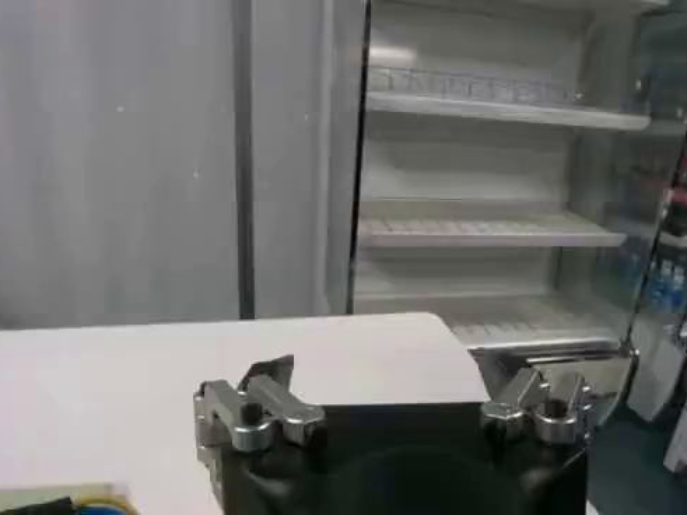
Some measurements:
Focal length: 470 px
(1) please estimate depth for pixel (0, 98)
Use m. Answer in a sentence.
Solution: Pixel (0, 98) appears at a camera distance of 1.601m.
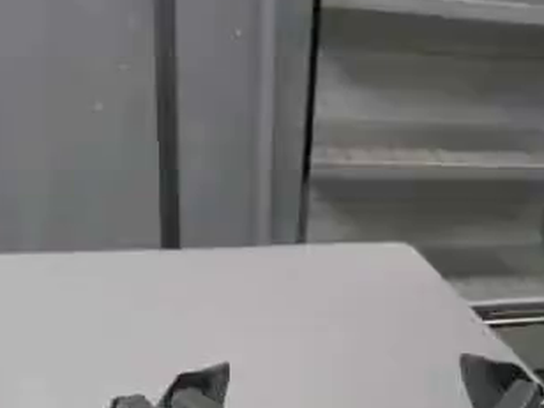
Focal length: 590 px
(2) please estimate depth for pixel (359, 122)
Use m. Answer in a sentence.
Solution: Pixel (359, 122) appears at a camera distance of 1.701m.
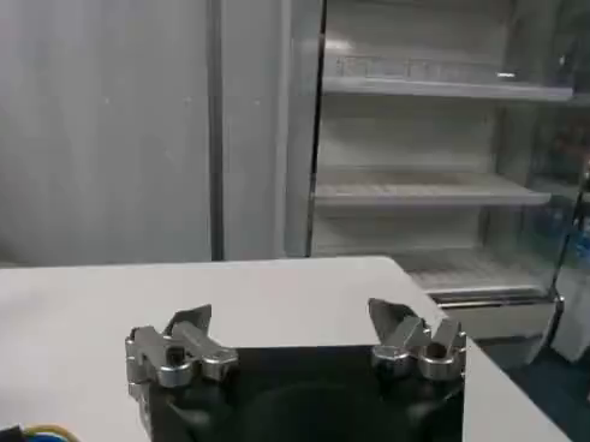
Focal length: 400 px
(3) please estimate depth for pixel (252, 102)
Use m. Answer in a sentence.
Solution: Pixel (252, 102) appears at a camera distance of 1.793m.
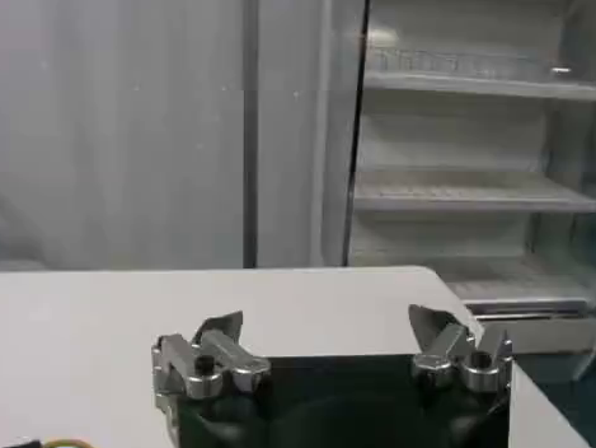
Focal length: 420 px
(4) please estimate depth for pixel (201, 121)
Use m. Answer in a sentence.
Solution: Pixel (201, 121) appears at a camera distance of 1.796m.
